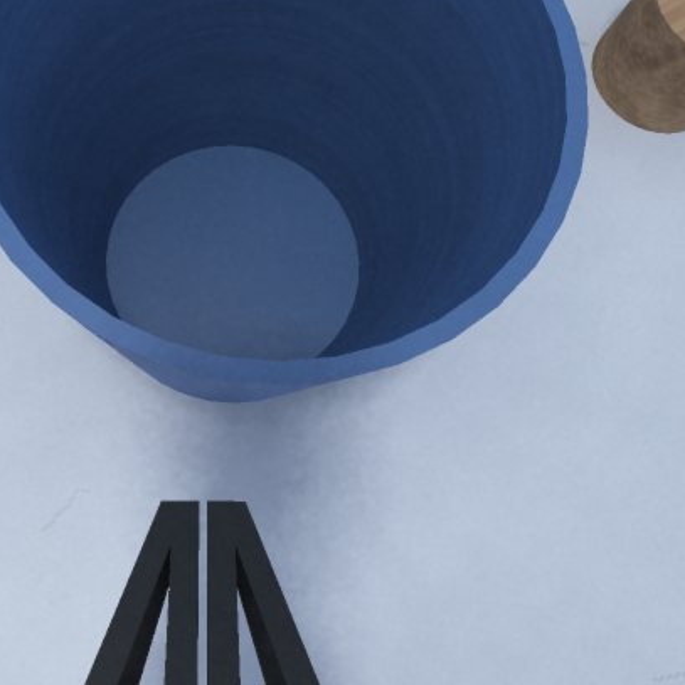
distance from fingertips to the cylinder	0.15m.
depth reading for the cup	0.21m.
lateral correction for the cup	Right.
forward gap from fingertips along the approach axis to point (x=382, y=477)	0.06m.
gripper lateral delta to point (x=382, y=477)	Right by 0.04m.
